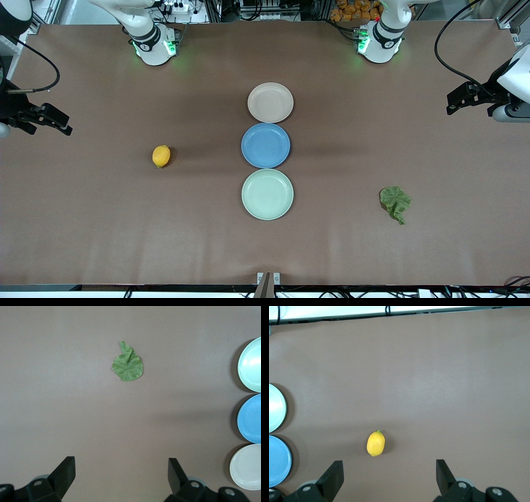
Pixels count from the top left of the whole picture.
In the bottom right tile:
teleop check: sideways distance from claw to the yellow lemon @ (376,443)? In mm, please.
left: 68
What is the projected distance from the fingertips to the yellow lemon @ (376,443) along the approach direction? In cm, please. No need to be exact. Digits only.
36
